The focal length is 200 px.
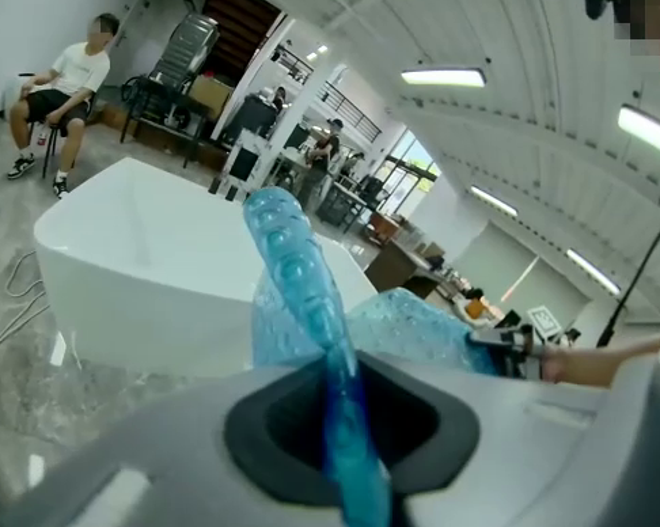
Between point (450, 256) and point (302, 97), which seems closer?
point (302, 97)

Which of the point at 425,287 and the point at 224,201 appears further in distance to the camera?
the point at 425,287

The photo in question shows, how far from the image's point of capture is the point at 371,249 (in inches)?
175.04

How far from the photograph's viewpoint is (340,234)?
4.057 m

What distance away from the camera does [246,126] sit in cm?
280.7

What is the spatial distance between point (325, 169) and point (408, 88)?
209.9 centimetres

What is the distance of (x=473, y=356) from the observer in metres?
0.290

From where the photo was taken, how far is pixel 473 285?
209.31 inches

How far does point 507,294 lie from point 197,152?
7.593m

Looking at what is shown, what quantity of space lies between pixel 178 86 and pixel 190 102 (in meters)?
0.626

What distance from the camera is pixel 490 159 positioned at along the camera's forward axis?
2921 mm

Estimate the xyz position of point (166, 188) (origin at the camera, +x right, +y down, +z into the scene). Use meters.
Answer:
(-0.755, -0.337, 0.764)

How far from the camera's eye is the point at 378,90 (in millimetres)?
2963

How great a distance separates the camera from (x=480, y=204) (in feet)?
16.790

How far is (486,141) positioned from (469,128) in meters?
0.374

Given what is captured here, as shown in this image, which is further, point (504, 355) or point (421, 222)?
point (421, 222)

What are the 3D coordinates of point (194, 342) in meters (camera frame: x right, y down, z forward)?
(-0.480, 0.287, 0.636)
